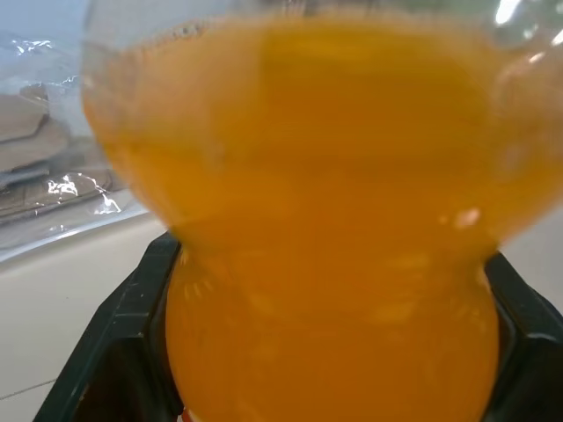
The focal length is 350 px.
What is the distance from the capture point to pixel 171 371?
6.0 cm

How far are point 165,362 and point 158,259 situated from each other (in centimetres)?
1.9

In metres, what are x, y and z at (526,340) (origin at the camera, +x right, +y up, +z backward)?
(0.043, -0.022, -0.059)

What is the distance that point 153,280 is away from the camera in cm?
6.5

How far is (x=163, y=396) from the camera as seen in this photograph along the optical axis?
2.41 inches

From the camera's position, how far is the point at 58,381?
5.5 centimetres

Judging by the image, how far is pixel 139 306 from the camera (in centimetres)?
6.1

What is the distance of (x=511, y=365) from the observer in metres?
0.061

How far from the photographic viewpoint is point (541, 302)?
0.063 metres

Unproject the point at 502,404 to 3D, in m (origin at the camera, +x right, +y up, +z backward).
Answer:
(0.039, -0.034, -0.061)

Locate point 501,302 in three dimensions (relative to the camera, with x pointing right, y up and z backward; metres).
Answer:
(0.042, -0.017, -0.065)

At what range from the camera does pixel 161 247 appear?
0.071 meters

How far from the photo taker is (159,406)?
0.203 feet
